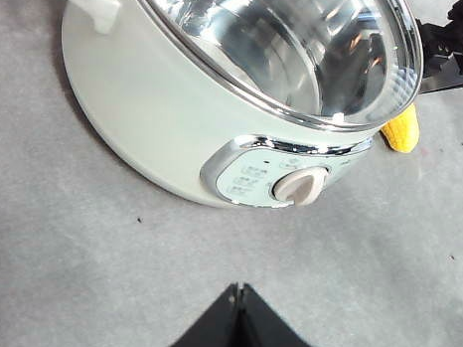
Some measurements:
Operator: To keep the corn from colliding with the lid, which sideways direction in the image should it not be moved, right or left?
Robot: Left
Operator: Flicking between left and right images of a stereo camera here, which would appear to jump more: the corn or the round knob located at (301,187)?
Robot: The round knob
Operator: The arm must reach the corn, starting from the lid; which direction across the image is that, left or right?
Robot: Right
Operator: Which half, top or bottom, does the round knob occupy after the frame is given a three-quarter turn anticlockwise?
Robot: Bottom
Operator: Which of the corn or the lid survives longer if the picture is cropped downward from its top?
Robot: The corn
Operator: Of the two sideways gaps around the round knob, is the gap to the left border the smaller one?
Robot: No
